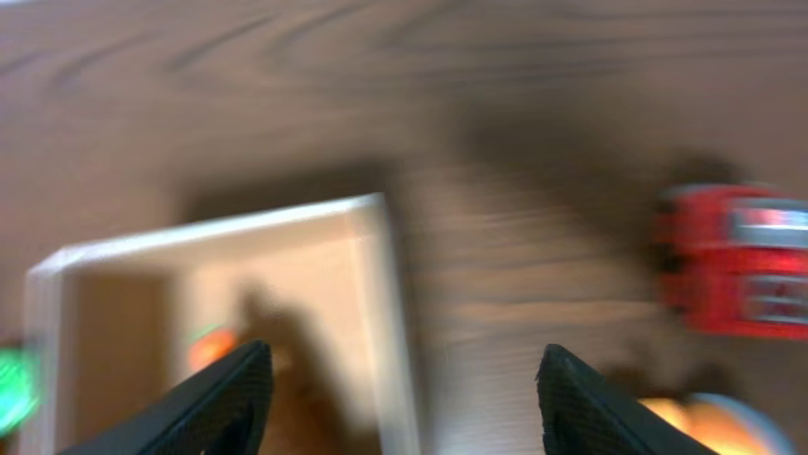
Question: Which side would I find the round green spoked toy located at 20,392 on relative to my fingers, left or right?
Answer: Left.

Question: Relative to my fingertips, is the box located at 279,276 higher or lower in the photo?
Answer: Higher.

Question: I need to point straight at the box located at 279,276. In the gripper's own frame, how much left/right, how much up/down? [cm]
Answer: 9.4 cm left, 9.4 cm down.

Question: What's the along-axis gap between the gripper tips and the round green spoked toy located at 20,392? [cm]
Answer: 14.2 cm.

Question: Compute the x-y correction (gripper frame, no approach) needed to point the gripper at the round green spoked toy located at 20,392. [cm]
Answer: 27.4 cm left, 15.9 cm down.

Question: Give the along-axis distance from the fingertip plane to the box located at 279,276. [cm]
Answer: 19.7 cm.

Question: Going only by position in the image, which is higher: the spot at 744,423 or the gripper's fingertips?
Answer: The gripper's fingertips.

